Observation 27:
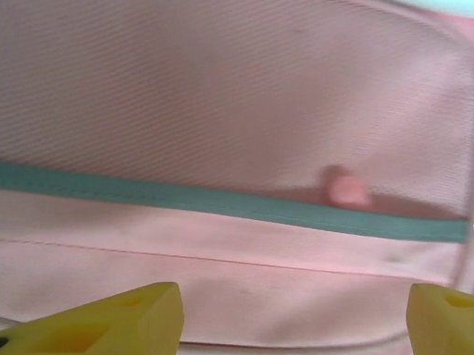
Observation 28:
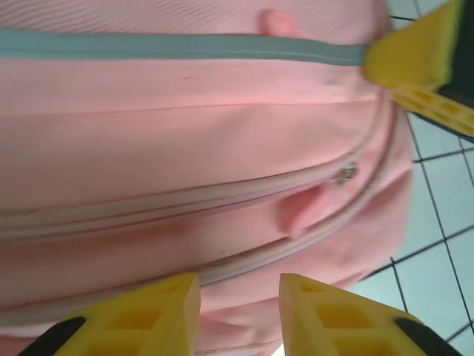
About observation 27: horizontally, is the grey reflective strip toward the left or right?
left

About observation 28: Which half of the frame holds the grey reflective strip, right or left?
left

